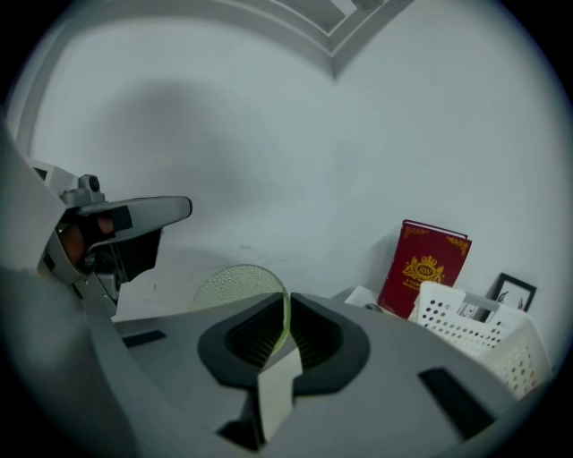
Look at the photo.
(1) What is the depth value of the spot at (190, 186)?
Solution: approx. 239 mm
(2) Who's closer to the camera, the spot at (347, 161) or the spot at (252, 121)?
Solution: the spot at (252, 121)
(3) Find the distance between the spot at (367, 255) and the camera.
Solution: approx. 463 mm
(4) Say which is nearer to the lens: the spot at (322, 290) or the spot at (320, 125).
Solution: the spot at (320, 125)
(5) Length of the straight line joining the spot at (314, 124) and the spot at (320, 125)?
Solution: approx. 27 mm
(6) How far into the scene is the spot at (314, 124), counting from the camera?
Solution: approx. 385 mm
